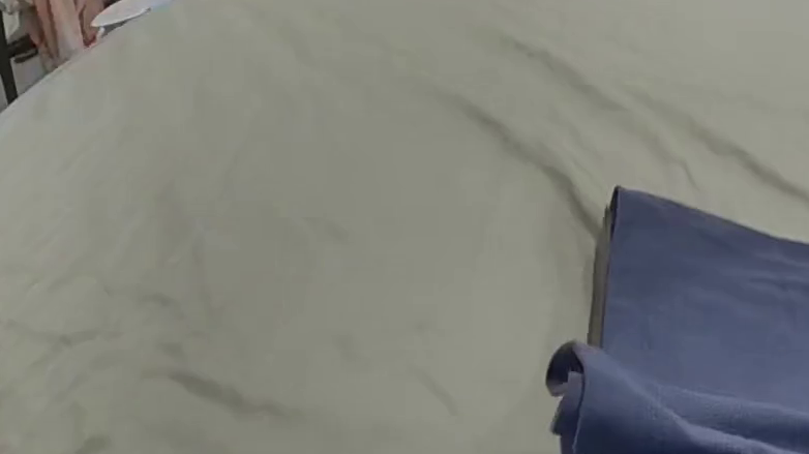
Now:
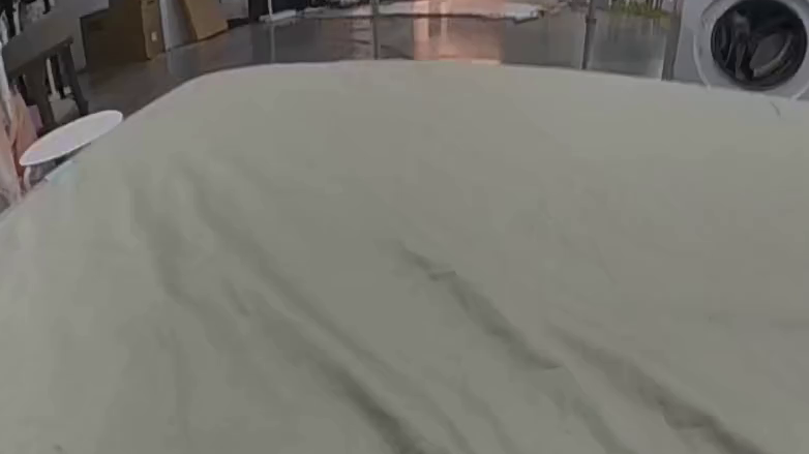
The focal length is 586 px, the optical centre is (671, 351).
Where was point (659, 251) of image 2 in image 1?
[711, 62]
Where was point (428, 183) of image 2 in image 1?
[518, 5]
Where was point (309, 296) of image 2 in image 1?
[424, 62]
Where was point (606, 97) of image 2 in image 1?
out of view
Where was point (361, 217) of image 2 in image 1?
[463, 21]
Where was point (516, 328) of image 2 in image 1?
[595, 89]
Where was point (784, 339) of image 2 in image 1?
[808, 125]
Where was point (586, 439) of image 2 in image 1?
[647, 153]
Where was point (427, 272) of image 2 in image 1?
[522, 54]
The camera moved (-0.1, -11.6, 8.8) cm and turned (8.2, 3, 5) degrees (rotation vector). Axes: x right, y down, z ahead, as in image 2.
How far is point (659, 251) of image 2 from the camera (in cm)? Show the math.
In image 1: (711, 62)
Lens distortion: too large to triangulate
Depth by eye: about 43.4 cm
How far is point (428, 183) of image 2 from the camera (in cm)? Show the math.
In image 1: (518, 5)
Lens distortion: too large to triangulate
Depth by eye: about 46.6 cm
